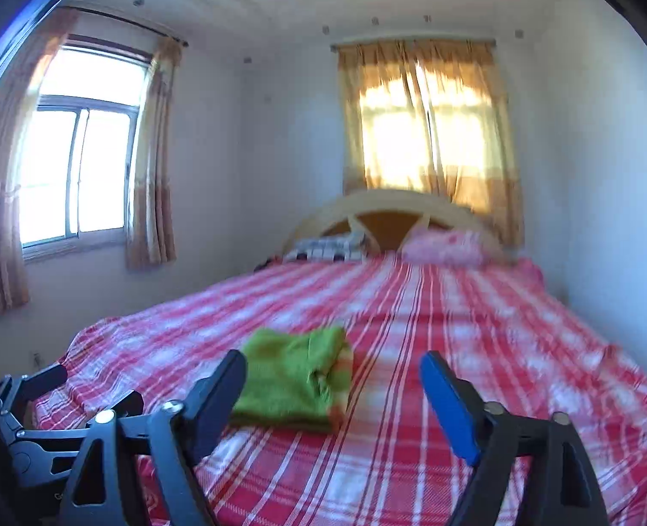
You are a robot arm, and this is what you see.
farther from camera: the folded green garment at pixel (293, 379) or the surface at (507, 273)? The surface at (507, 273)
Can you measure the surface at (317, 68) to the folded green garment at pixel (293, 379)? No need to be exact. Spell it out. Two hundred seventy-four centimetres
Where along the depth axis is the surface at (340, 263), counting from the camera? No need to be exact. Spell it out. One hundred seventy-two centimetres
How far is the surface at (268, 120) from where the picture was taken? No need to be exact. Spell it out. Two hundred thirty-five centimetres
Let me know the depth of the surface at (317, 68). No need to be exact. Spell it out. Two hundred ten centimetres
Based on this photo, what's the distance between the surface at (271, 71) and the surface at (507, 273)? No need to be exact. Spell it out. Two hundred eighty-seven centimetres
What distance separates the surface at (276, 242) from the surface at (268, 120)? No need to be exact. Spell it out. One hundred twenty-six centimetres
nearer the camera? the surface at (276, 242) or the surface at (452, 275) The surface at (452, 275)
